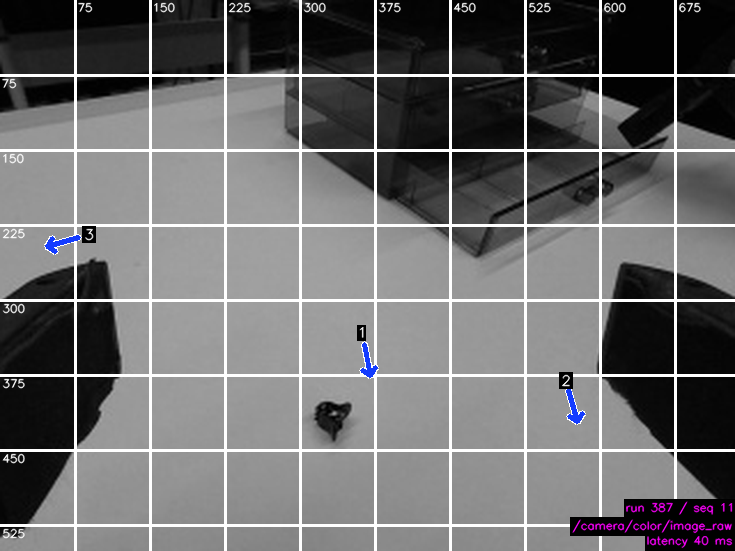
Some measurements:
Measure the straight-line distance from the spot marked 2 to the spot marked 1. 9.3 cm
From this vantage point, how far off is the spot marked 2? 22.7 cm
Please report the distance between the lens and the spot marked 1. 23.1 cm
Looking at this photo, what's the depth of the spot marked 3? 27.0 cm
